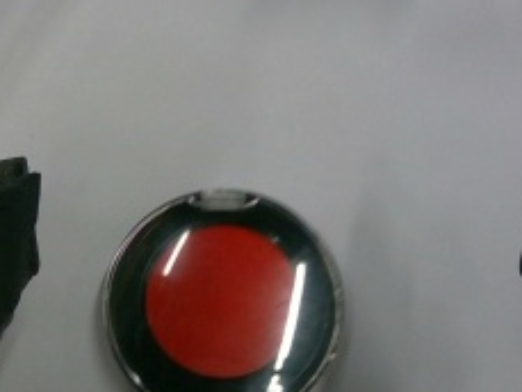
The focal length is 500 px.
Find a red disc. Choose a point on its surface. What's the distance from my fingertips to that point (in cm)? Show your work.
Where the fingertips would meet: pixel (277, 188), depth ≈ 11.2 cm
Red disc: pixel (219, 279), depth ≈ 12.8 cm
Ahead = object depth - fingertip depth = 12.8 - 11.2 = 1.6 cm
Right of the fingertips ≈ -1.3 cm
Down from the fingertips ≈ 2.5 cm
Distance = √(ahead² + right² + down²) = √(1.6² + (-1.3)² + 2.5²) = 3.2 cm
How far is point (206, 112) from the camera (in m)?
0.170
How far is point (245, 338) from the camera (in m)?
0.121
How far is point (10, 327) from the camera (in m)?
0.127
